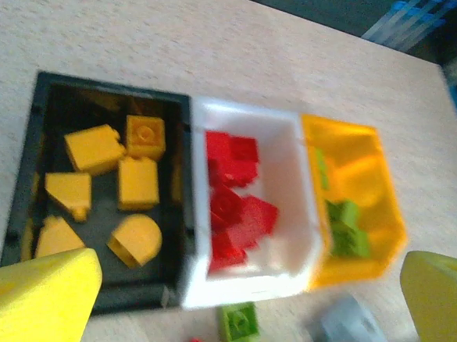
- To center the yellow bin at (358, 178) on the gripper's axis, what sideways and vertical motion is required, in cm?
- In the tool frame, pointing the fingers straight at the yellow bin at (358, 178) calls for a shift of 14.1 centimeters right and 13.3 centimeters down.
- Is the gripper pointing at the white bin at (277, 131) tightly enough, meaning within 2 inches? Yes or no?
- No
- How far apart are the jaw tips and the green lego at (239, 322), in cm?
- Distance from the claw tips to the green lego at (239, 322) is estimated at 22.4 centimeters.
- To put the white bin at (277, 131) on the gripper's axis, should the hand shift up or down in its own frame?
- In the gripper frame, the vertical direction toward the white bin at (277, 131) is down.
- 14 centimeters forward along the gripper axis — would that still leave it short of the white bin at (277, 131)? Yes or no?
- Yes
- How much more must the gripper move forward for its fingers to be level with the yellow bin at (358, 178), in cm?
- Depth-wise, along the approach, the yellow bin at (358, 178) lies in front of the fingers by 27.1 centimeters.
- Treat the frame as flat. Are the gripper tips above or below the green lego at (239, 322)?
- In the frame, the gripper tips are above the green lego at (239, 322).
